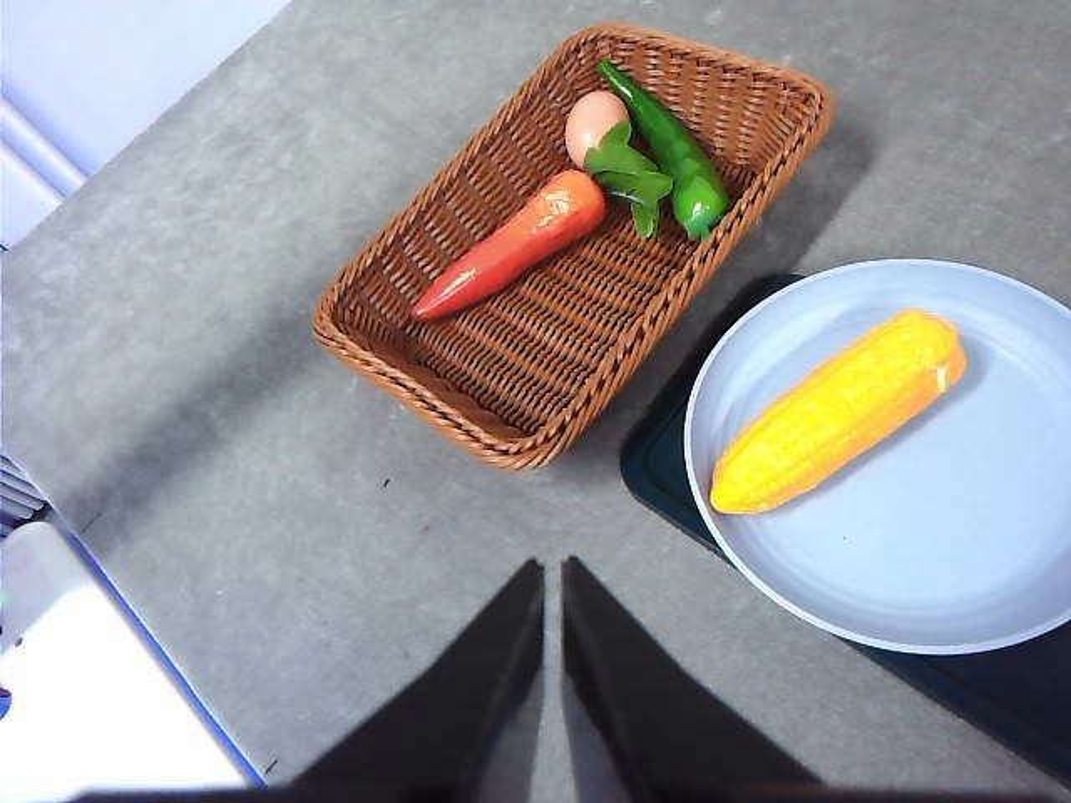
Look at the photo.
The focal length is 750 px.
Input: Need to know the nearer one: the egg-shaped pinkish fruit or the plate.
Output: Comparing how far the egg-shaped pinkish fruit and the plate are from the camera, the nearer is the plate.
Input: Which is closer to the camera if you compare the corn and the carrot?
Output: Looking at the corn and the carrot, the camera sits closer to the corn.
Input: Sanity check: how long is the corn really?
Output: Judging from the image, the corn is about 13.5 centimeters long.
